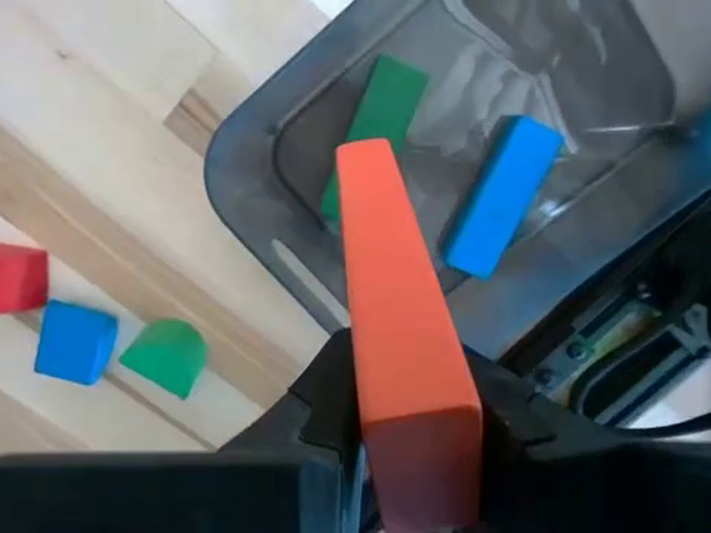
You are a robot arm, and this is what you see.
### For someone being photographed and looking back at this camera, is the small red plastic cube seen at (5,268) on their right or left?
right

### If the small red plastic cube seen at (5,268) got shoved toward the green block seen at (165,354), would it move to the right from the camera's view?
yes

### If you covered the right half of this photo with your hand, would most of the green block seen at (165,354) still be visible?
yes

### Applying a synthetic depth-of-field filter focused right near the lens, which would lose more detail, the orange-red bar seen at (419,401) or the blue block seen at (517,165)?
the blue block

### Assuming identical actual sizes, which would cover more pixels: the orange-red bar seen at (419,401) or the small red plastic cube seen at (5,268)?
the orange-red bar

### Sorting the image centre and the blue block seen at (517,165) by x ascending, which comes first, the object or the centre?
the centre

